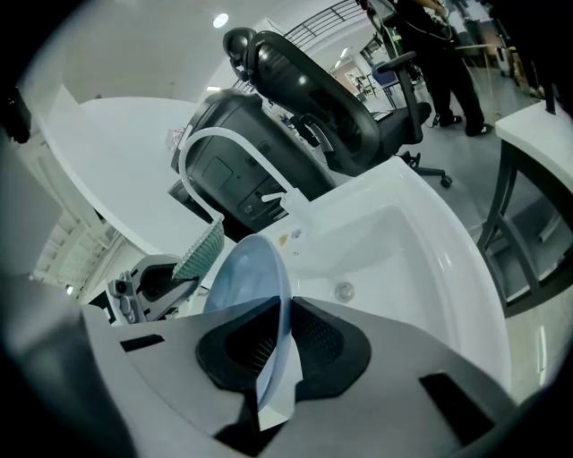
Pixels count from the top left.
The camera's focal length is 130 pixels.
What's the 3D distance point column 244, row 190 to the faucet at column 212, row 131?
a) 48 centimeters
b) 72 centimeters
a)
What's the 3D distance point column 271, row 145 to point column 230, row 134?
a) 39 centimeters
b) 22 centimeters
a)
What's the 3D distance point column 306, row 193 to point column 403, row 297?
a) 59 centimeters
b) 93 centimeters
a)
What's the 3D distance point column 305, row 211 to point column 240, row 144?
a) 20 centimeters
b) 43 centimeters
a)
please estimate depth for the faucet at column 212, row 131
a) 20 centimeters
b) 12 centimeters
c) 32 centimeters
a)
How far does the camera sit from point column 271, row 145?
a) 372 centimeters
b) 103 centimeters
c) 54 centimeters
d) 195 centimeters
c)
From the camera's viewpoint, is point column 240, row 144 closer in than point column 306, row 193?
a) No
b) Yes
b)
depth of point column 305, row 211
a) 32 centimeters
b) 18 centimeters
a)
